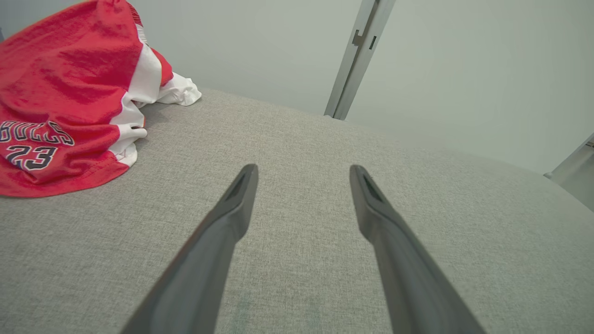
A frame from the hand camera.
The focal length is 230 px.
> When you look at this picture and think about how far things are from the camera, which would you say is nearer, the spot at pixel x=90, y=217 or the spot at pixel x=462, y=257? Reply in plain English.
Out of the spot at pixel x=90, y=217 and the spot at pixel x=462, y=257, closest to the camera is the spot at pixel x=90, y=217.
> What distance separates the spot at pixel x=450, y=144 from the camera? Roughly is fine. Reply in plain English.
The camera depth at the spot at pixel x=450, y=144 is 32 inches.
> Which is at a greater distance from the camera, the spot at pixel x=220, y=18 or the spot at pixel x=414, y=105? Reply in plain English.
Between the spot at pixel x=220, y=18 and the spot at pixel x=414, y=105, the more distant from the lens is the spot at pixel x=414, y=105.
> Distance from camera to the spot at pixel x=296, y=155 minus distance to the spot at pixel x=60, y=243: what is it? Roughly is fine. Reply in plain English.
With the spot at pixel x=60, y=243 set to zero depth, the spot at pixel x=296, y=155 sits at 6 inches.
